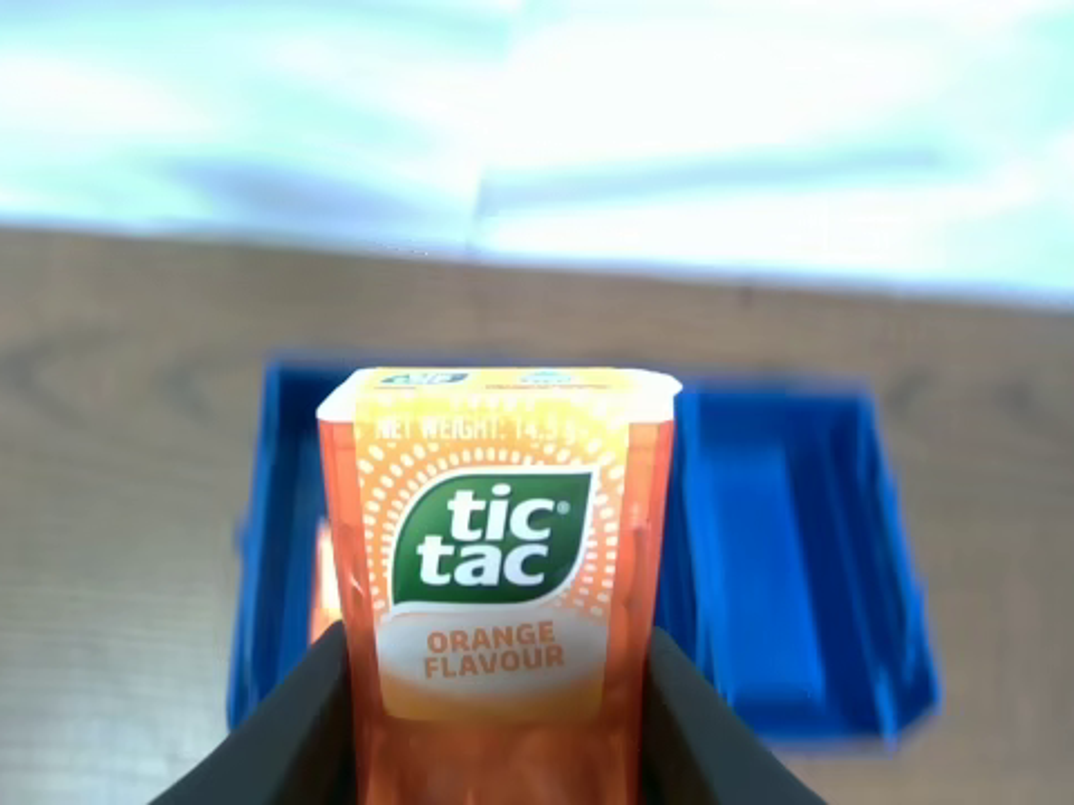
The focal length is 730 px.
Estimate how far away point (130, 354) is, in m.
0.392
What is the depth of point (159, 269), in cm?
41.4
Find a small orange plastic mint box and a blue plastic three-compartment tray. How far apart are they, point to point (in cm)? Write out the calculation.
Small orange plastic mint box: pixel (495, 466), depth ≈ 6.6 cm
Blue plastic three-compartment tray: pixel (790, 600), depth ≈ 38.1 cm
Offset in the image plane ≈ 18.9 cm
Depth offset = 38.1 − 6.6 = 31.5 cm
Total distance = √(offset in the image plane² + depth offset²) = √(18.9² + 31.5²) = 36.7 cm
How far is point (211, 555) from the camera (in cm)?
35.7
